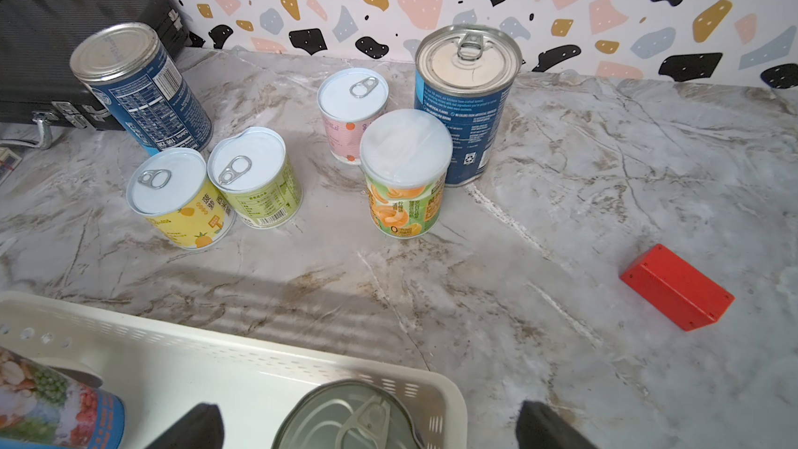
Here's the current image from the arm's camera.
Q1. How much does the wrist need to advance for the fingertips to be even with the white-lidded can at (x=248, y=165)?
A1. Roughly 22.8 centimetres.

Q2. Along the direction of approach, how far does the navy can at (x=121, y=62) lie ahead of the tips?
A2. Roughly 27.8 centimetres.

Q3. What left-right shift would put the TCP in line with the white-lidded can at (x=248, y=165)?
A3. 11.7 centimetres left.

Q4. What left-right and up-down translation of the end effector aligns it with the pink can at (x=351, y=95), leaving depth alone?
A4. 2.4 centimetres left and 6.6 centimetres up.

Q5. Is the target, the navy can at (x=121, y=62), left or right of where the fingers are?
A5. Left.

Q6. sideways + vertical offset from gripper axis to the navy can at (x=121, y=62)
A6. 24.5 centimetres left and 9.4 centimetres up.

